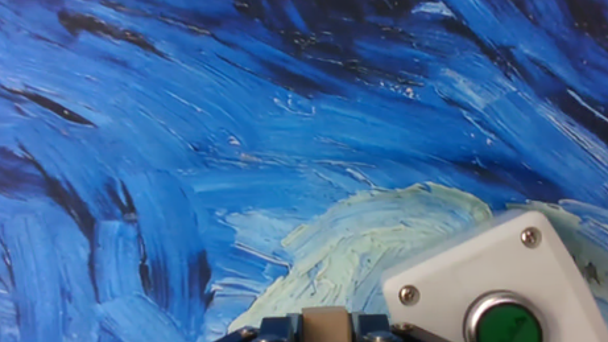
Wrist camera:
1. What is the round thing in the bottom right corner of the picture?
A green push button
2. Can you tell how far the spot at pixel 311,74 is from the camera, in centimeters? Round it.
roughly 30 cm
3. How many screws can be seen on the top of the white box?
Two screws
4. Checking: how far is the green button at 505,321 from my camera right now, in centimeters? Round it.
roughly 21 cm
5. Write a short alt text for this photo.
A white box with a green push button sits on a surface covered in blue, painterly brushstrokes.
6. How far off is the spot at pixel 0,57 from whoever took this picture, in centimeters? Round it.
roughly 33 cm
